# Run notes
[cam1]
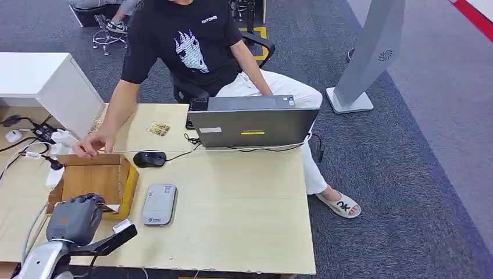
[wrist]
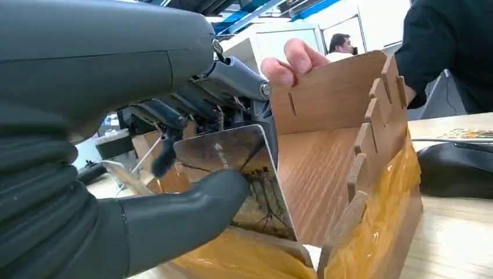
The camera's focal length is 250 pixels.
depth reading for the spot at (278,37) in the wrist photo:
50.9 centimeters
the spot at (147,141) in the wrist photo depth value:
74.5 centimeters
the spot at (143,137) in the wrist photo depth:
74.4 centimeters
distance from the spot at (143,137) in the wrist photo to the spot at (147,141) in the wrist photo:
1.6 centimeters
